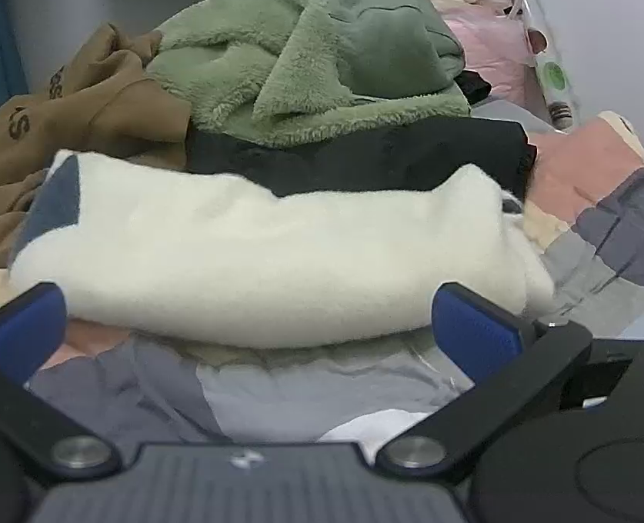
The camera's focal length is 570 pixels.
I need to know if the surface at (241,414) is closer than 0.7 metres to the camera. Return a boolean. true
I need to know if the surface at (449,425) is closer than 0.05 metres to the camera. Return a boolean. false
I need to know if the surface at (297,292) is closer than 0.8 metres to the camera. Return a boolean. true
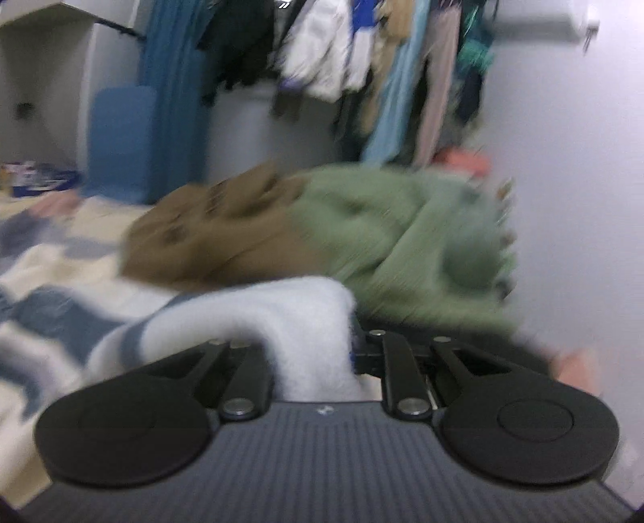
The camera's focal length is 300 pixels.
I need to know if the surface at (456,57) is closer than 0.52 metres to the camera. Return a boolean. false
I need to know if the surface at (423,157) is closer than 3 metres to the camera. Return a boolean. true
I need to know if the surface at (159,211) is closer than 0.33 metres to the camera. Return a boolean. false
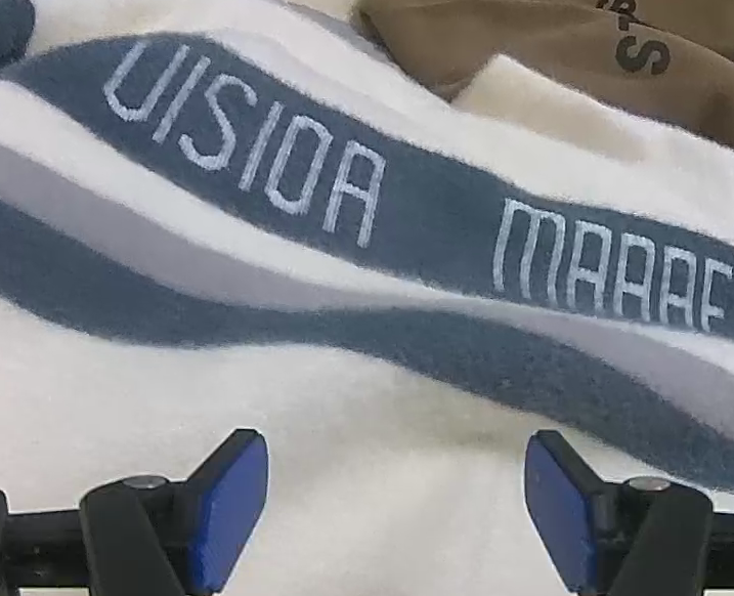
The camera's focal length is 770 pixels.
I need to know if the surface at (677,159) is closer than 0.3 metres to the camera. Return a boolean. false
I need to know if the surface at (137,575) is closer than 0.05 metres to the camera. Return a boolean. false
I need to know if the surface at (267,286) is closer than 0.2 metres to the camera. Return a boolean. false
